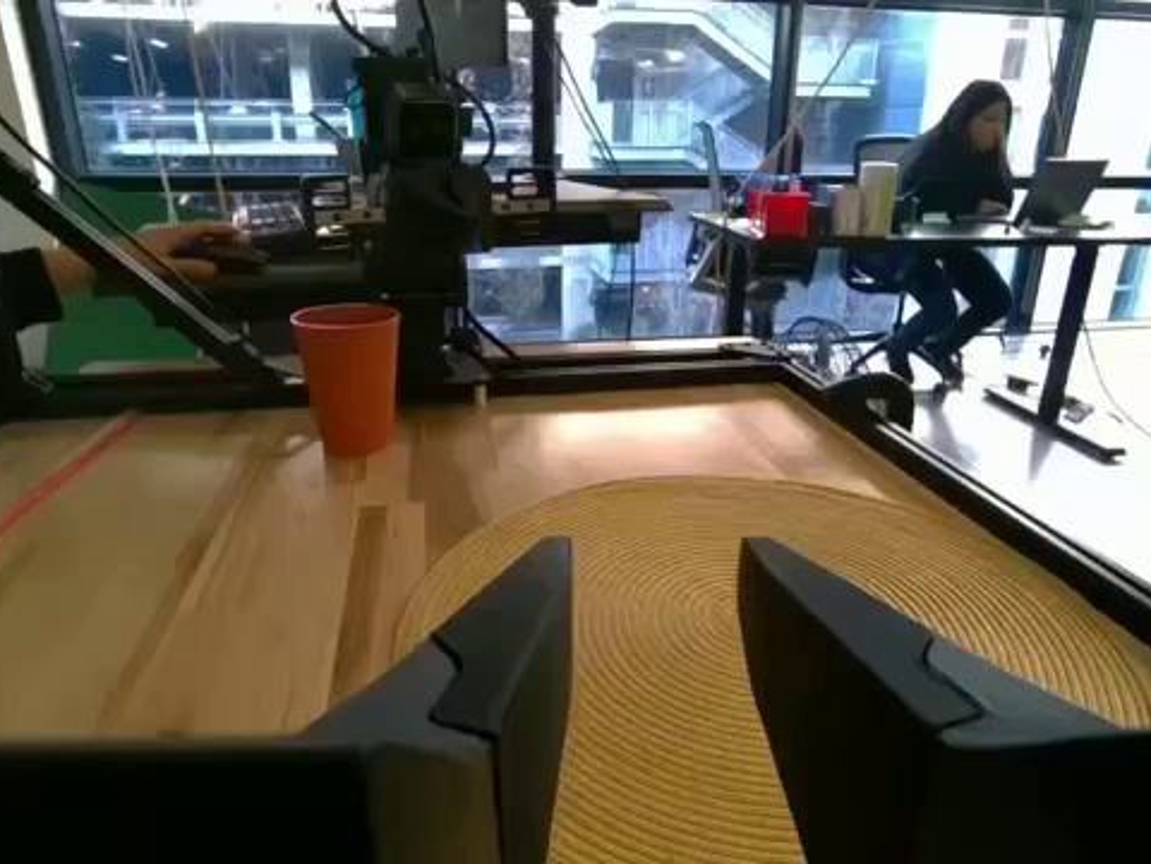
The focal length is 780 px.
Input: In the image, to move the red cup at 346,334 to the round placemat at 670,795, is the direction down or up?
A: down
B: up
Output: A
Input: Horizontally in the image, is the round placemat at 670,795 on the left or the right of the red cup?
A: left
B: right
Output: B
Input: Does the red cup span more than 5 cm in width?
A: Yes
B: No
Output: A
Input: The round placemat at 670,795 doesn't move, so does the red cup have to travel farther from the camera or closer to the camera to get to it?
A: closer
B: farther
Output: A
